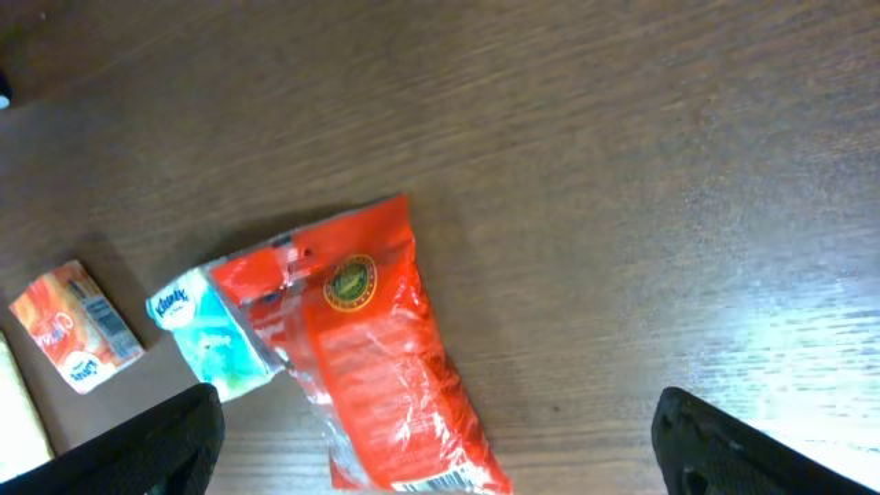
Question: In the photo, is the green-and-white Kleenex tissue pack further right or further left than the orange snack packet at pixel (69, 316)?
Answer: Right.

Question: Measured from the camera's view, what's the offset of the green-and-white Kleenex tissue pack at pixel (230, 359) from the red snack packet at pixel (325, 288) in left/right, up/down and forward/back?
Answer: 5.8 centimeters to the left, 4.1 centimeters down, 2.5 centimeters forward.

